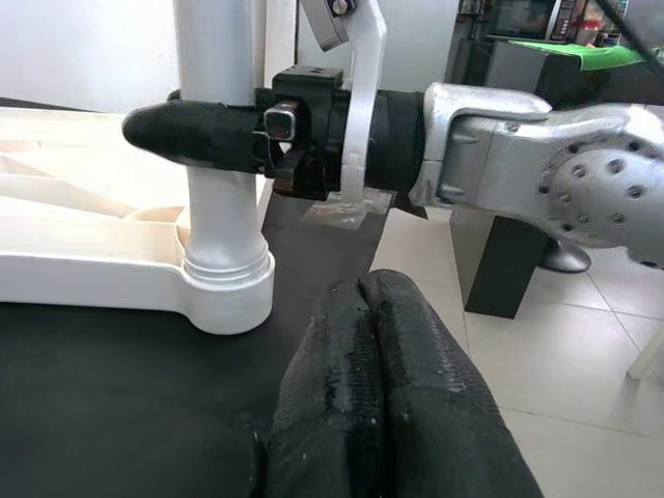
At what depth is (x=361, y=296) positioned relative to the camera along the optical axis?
0.085m

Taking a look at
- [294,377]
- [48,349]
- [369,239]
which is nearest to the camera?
[294,377]

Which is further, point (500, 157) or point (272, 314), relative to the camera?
point (272, 314)

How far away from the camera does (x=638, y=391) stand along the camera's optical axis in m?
1.188

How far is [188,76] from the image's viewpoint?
213 mm

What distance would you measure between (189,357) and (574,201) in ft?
0.752

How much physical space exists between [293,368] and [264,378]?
0.664ft

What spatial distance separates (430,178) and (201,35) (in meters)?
0.129

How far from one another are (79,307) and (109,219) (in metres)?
0.067

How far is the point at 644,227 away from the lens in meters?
0.177

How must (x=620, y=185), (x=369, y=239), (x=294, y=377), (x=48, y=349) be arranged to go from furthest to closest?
(x=369, y=239)
(x=48, y=349)
(x=620, y=185)
(x=294, y=377)

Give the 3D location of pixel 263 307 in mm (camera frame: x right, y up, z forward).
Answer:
(-50, -40, 293)

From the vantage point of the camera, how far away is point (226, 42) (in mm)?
204

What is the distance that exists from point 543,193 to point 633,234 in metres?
0.040

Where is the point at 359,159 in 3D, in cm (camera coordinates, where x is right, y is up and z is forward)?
(1.1, 4.1, 19.4)

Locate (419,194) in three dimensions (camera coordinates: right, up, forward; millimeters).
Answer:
(42, 27, 209)

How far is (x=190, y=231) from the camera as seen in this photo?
10.59 inches

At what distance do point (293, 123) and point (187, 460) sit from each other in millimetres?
169

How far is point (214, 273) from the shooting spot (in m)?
0.268

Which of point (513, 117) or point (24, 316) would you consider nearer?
point (513, 117)

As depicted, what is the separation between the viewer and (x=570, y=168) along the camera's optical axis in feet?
0.595

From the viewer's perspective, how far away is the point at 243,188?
0.246m

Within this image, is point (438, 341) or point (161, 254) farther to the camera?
point (161, 254)
